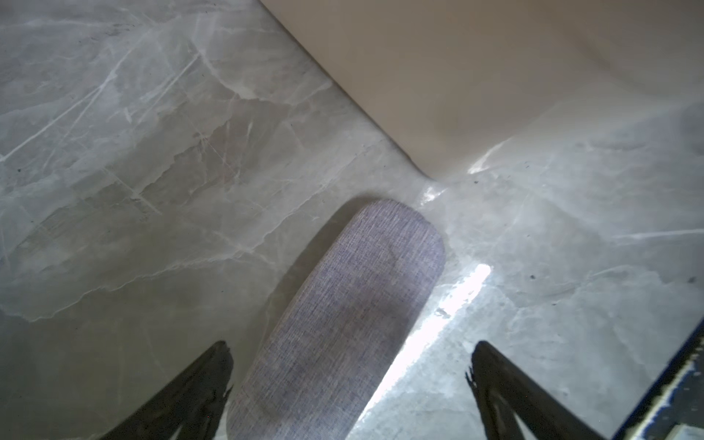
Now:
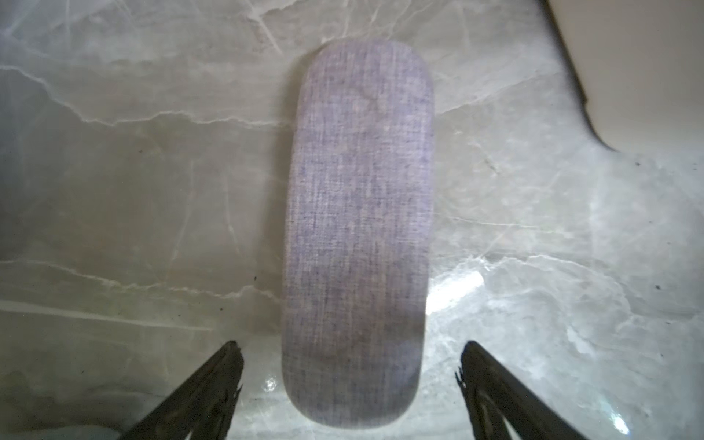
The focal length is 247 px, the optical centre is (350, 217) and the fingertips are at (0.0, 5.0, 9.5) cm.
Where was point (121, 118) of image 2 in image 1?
[57, 309]
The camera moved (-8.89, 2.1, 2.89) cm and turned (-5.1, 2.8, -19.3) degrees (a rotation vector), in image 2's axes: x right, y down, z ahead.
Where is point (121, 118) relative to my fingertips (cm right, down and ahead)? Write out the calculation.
Same point in image 1: (57, 309)
Lens distortion: small
Corrected for the turn = (57, 309) rotated by (5.1, -2.8, 19.3) degrees = (18, 182)
Shift in x = 18 − 121 = -103 px
Pixels from centre = 18 − 350 = -332 px
Depth = (focal length × move right − pixels from centre × move ahead) / shift = (247 × (-8.89) − (-332) × 2.89) / (-103) = (-2195.83 − (-959.48)) / (-103) = -1236.35 / (-103) = 12.0 cm
Right of the camera ≈ -11.2 cm
Down from the camera ≈ -4.5 cm
From the fingertips = (right, down, depth) − fingertips = (-11.2, -4.5, 12.0) − (0.0, 5.0, 9.5) = (-11.2, -9.5, 2.5) cm
Is that point where the fingertips would close? no
